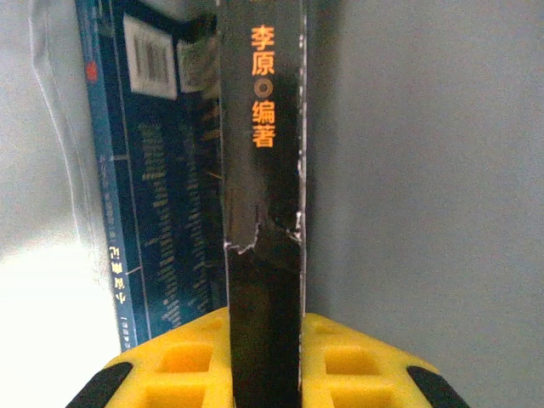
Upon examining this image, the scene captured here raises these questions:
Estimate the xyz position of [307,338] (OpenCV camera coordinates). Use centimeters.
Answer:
(0.9, 2.9, 7.4)

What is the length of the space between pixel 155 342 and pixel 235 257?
1.21 inches

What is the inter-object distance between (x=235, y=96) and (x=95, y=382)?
0.054 meters

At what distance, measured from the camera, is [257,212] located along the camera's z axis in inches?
2.21

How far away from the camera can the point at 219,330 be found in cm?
7.8

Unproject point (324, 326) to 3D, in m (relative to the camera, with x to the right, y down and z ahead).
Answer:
(0.014, 0.029, 0.079)

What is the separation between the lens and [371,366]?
6.8 centimetres

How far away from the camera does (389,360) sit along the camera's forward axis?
0.213ft

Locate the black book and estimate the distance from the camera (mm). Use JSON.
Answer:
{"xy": [262, 212], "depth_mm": 56}

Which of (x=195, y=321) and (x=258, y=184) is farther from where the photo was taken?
(x=195, y=321)

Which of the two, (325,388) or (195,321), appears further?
(195,321)

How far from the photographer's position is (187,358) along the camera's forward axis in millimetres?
71

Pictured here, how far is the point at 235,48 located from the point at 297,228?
0.030m

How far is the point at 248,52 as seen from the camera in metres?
0.052

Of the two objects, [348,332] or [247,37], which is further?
[348,332]

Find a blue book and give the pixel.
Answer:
[161, 204]

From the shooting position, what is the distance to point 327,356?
0.069 meters

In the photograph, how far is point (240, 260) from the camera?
0.188ft

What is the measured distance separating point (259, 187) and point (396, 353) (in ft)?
0.146
